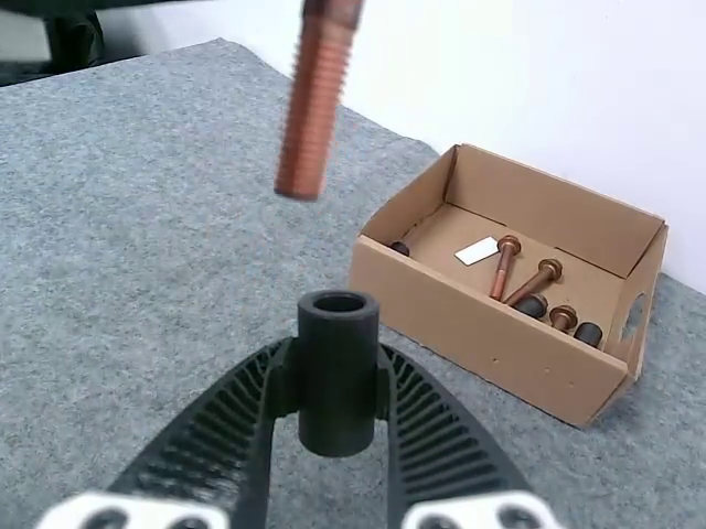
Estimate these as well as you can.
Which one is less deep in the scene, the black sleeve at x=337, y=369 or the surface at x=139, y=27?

black sleeve at x=337, y=369

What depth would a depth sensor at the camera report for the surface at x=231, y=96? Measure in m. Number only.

0.610

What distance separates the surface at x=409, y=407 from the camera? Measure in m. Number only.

0.105

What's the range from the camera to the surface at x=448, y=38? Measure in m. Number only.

0.499

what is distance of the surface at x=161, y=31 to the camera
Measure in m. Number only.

0.818

